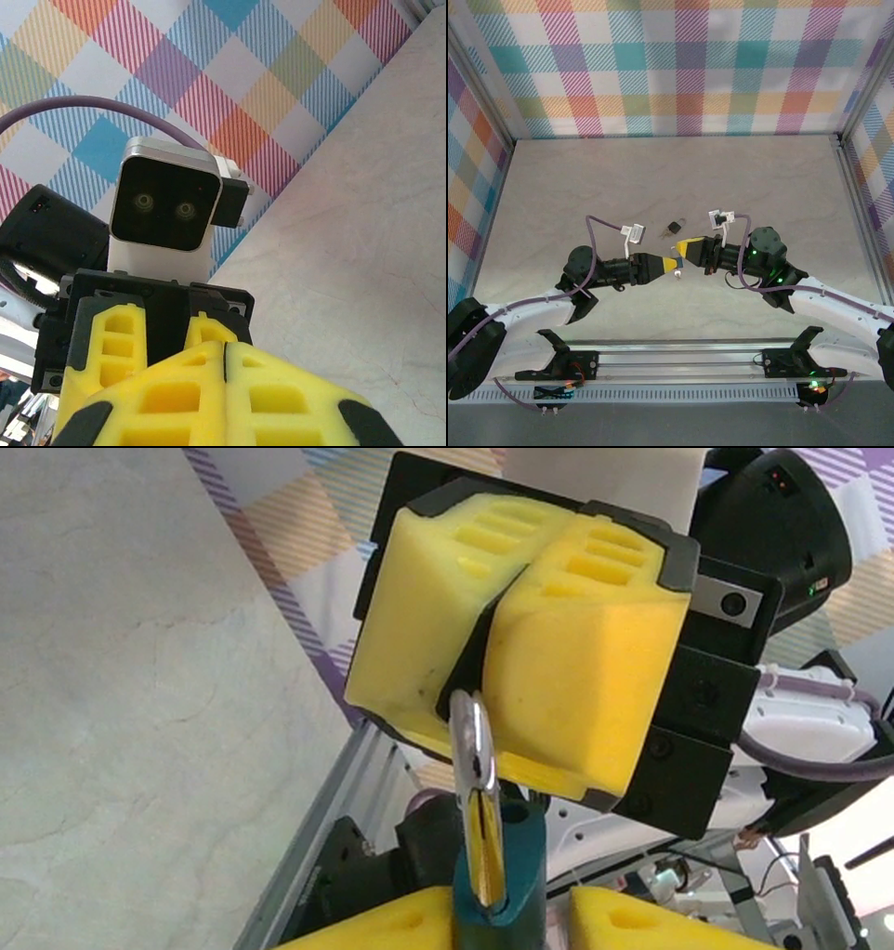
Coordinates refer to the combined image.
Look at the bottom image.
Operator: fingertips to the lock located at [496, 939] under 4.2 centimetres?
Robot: Yes.
